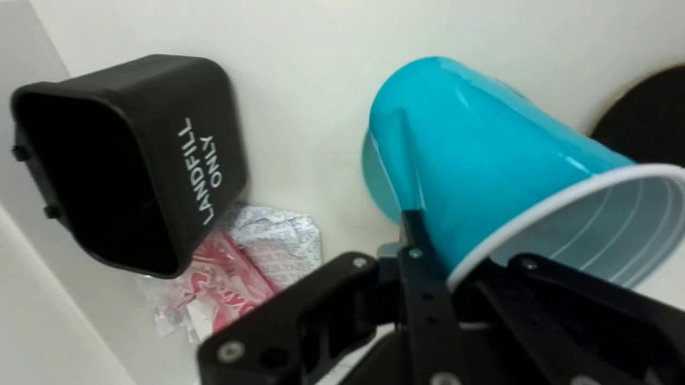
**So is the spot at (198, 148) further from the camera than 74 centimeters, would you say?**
no

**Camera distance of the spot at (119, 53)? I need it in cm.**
It's roughly 46.4 centimeters from the lens.

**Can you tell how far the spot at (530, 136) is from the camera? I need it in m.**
0.128 meters, roughly.

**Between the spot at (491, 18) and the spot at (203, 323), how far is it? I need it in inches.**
It comes to 22.7 inches.

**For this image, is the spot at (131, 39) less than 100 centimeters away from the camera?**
yes

